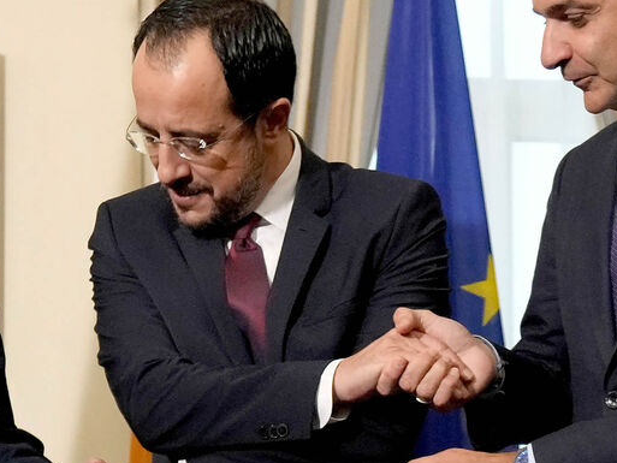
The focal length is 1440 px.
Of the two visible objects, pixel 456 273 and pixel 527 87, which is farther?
pixel 527 87

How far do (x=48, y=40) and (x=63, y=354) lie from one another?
36.6 inches

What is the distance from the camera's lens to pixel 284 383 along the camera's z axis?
7.65 ft

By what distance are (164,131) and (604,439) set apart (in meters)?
0.94

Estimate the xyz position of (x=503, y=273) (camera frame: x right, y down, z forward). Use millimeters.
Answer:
(622, 135, 4595)

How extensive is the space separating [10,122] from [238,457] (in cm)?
216

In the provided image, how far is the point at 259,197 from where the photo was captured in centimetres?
259

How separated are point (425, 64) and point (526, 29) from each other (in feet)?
2.66

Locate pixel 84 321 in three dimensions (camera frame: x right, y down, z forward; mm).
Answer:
(-659, 266, 4225)

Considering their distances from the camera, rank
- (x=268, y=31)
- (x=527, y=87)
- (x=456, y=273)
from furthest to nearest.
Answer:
1. (x=527, y=87)
2. (x=456, y=273)
3. (x=268, y=31)

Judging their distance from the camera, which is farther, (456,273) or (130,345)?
(456,273)

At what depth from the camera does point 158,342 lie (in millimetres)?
2514

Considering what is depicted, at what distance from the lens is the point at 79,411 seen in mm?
4193

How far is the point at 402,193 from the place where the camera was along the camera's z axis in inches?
102

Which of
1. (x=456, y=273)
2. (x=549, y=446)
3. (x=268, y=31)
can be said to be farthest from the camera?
(x=456, y=273)

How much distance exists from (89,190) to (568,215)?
2.03 metres

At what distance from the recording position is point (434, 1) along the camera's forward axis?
4.07 m

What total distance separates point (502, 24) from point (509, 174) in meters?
0.49

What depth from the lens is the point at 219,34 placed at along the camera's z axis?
8.39ft

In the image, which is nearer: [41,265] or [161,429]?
[161,429]

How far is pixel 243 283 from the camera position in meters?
2.54

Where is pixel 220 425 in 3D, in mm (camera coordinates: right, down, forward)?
(-144, 318, 2353)

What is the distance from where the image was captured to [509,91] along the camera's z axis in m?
4.66
